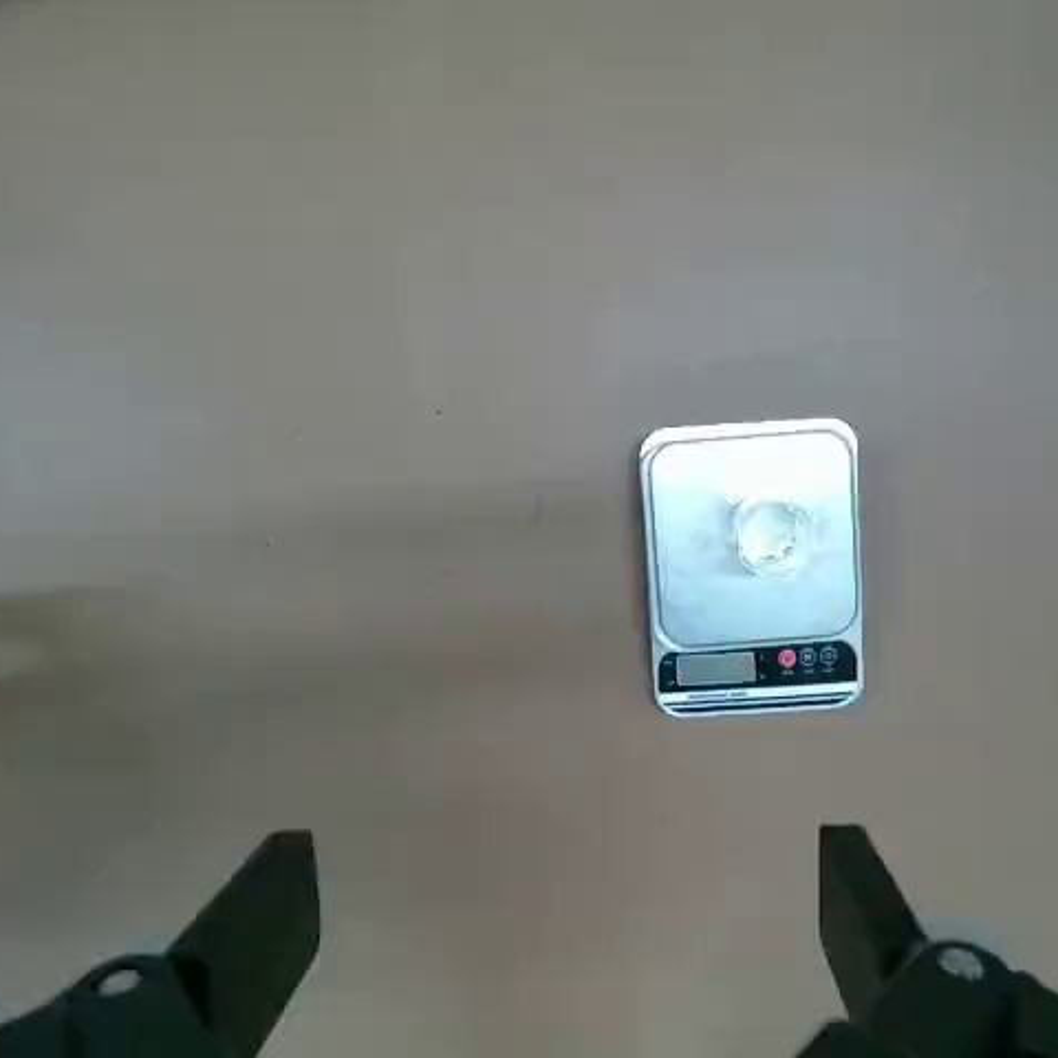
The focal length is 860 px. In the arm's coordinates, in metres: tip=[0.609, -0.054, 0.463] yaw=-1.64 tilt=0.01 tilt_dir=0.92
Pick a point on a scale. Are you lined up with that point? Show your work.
Scale: pixel (748, 501)
Where the gripper would land: (615, 538)
Error right in the picture ≈ 0.088 m
Error up in the picture ≈ 0.028 m
Picture right, in the arm's axes = (cos(yaw), sin(yaw)) = (cos(-1.64), sin(-1.64)) = (-0.069, -0.998)
Picture up, in the arm's axes = (-sin(yaw), cos(yaw)) = (0.998, -0.069)
Move = error right × picture right + error up × picture up = 0.088 × (-0.069, -0.998) + 0.028 × (0.998, -0.069) = (0.022, -0.090) m
New position = tip + move = (0.609, -0.054) + (0.022, -0.090) = (0.631, -0.144) m
Distance to move = √(0.022² + (-0.090)²) = 0.093 m
Lined up (within 0.02 m)? 0.093 ≥ 0.02, so no
